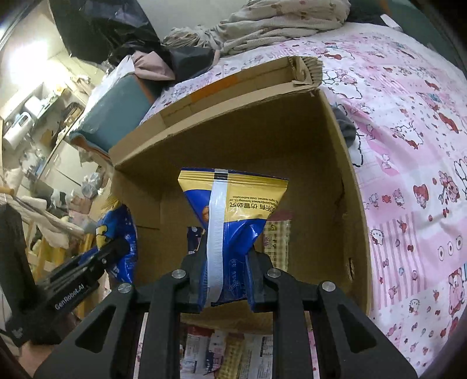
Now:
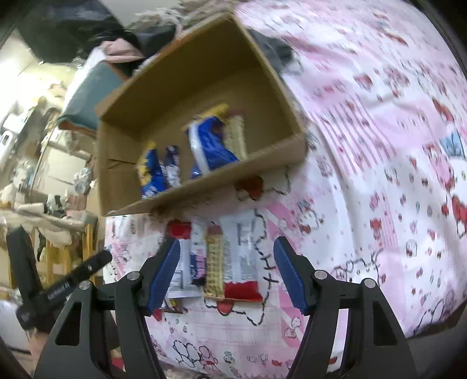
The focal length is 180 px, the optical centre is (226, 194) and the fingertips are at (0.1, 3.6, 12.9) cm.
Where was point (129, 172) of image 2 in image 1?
[145, 239]
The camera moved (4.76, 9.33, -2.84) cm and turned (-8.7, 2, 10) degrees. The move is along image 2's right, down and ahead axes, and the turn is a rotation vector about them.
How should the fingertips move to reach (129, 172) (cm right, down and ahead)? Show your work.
In image 1: (145, 239)
Lens distortion: too large to triangulate
Depth: about 29.2 cm
Right of the camera: about -17.5 cm
Down from the camera: about -3.9 cm
From the fingertips = (right, down, depth) - fingertips = (-17.5, -3.9, 29.2) - (0.1, 3.6, 12.9) = (-17.6, -7.5, 16.3) cm
Is that point where the fingertips would close? no
